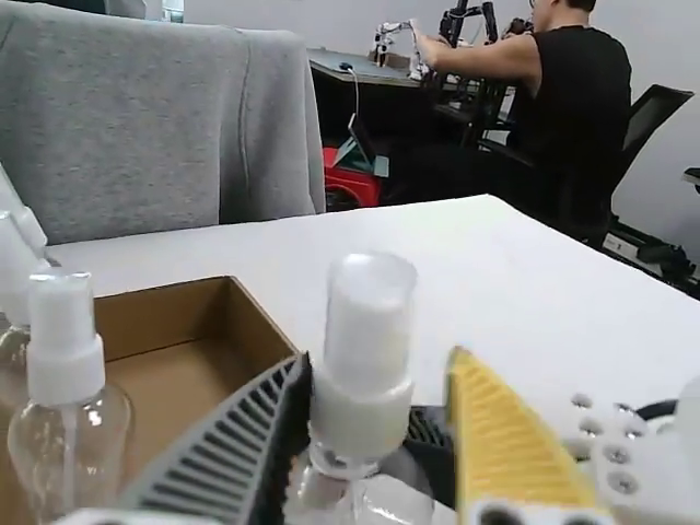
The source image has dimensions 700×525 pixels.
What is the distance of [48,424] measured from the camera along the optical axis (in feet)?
0.553

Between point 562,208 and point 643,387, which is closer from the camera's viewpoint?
point 643,387

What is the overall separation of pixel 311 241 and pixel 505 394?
45.0cm

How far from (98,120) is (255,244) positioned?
18.1 cm

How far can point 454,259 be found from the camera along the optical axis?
55.9 centimetres

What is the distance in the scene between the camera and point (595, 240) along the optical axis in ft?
5.986

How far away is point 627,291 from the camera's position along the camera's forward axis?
1.819 ft

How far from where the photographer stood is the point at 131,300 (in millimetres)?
323

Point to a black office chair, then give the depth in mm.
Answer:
(656, 121), 1537 mm

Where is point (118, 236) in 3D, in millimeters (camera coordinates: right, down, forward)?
(-230, -26, 490)

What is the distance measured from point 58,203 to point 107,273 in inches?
3.28

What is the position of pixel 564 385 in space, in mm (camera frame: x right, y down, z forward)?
(168, 96, 389)

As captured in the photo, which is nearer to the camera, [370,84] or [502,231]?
[502,231]

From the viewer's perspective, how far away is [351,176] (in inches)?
74.71

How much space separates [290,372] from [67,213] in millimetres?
431

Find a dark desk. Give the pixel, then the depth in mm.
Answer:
[377, 74], 2140 mm

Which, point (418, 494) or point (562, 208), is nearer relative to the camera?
point (418, 494)

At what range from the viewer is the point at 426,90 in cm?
225.4

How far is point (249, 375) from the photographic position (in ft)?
1.112
